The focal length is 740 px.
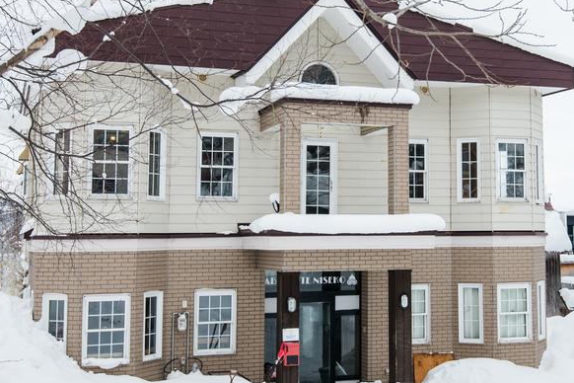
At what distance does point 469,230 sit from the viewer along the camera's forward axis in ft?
58.3

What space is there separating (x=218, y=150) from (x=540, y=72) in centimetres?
788

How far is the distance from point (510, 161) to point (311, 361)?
6.78 meters

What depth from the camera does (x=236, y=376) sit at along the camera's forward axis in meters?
16.1

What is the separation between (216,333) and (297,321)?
2024mm

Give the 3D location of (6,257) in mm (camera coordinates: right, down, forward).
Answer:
(-15905, 3699, 44086)

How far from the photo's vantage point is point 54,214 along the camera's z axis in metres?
15.8

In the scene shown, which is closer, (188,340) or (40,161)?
(40,161)

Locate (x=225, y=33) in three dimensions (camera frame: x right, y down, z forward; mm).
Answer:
(-1341, -3461, 16289)

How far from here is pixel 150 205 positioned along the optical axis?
643 inches

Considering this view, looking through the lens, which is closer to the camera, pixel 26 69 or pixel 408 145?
pixel 26 69

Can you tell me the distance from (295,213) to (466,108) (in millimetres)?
5384

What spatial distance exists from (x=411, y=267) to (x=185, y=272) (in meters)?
4.98

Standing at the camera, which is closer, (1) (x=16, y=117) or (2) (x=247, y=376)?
(1) (x=16, y=117)

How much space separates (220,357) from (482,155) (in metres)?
7.70

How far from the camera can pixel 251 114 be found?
55.3 feet

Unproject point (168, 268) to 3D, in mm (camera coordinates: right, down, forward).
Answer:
(-2572, 1680, 16585)

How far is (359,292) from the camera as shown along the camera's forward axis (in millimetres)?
17771

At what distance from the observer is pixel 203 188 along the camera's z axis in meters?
16.8

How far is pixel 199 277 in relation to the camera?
16.6 meters

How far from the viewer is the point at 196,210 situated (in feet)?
54.6
